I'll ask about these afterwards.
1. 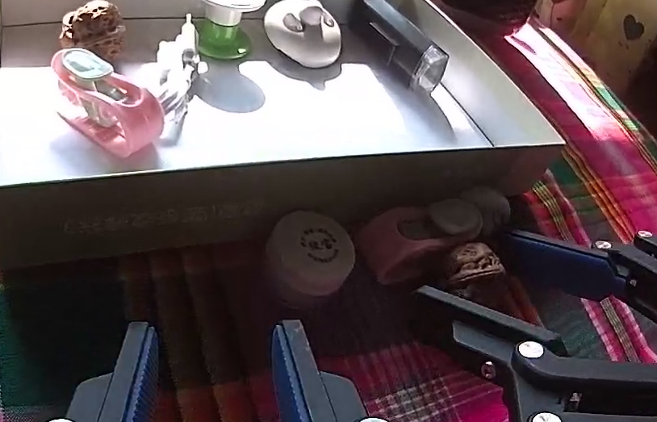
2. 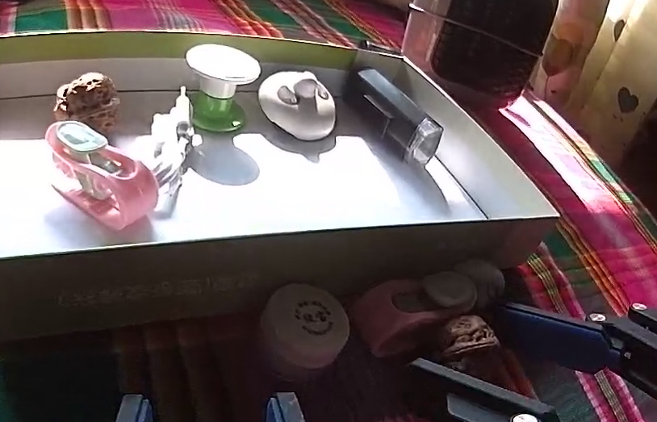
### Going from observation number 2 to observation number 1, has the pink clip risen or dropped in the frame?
risen

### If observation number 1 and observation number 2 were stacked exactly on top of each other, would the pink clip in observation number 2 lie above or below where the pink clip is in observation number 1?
below

